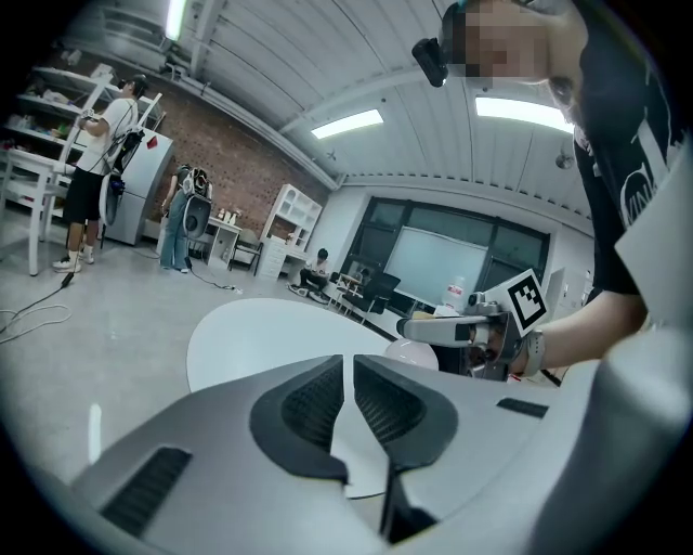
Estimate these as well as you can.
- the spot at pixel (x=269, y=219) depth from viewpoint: 10 ft
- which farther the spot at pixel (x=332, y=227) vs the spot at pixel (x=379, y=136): The spot at pixel (x=332, y=227)
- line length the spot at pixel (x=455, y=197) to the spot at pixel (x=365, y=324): 9 ft
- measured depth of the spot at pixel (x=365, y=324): 9 ft
